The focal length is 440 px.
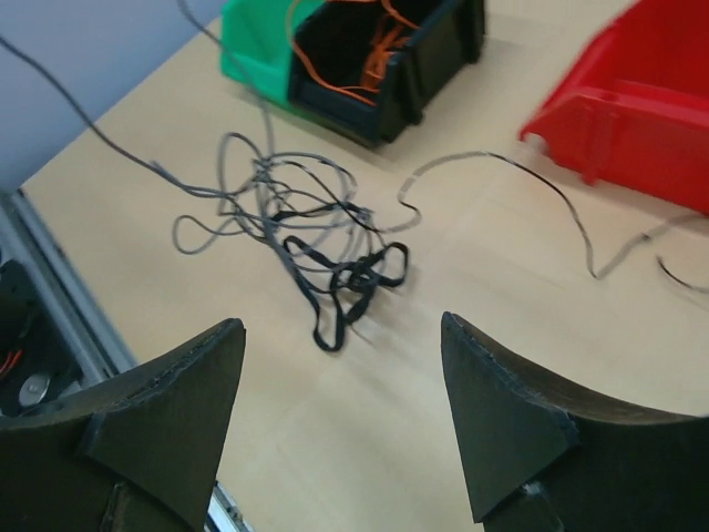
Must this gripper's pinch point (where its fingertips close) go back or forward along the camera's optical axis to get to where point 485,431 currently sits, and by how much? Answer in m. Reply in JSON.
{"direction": "back", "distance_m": 0.051}

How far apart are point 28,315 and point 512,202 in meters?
0.437

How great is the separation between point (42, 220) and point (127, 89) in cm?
23.7

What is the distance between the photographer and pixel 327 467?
0.274 meters

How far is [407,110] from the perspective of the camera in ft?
1.240

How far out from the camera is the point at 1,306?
0.376 m

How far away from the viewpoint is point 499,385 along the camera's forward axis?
0.089 meters

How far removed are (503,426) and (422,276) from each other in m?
0.236

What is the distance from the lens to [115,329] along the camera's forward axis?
0.385m

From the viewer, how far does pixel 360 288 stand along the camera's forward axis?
0.318 m

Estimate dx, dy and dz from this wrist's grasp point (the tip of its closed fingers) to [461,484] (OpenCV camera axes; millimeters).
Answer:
(65, 104, 99)

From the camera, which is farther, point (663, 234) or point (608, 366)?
point (663, 234)

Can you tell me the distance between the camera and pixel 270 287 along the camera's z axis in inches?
14.00

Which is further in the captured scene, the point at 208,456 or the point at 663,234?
the point at 663,234

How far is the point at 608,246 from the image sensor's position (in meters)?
0.290

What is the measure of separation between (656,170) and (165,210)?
1.378 feet

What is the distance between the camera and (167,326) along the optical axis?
1.209 feet

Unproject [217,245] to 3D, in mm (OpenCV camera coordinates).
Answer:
(-126, -22, 397)

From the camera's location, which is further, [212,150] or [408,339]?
[212,150]

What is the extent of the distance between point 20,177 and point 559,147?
666 mm

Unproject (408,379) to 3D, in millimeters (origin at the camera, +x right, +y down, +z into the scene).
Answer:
(34, 72, 286)

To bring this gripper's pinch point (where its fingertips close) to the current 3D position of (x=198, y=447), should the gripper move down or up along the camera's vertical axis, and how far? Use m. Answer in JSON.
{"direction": "down", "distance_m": 0.024}

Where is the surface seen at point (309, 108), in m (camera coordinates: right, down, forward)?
(-0.043, -0.148, 0.401)

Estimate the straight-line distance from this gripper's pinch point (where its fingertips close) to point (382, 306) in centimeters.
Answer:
17.1

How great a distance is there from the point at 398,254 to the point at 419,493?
0.539ft

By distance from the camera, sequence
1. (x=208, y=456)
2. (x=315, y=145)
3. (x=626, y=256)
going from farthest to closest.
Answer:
(x=315, y=145) > (x=626, y=256) > (x=208, y=456)

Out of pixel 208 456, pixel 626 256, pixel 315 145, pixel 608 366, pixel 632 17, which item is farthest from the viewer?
pixel 315 145
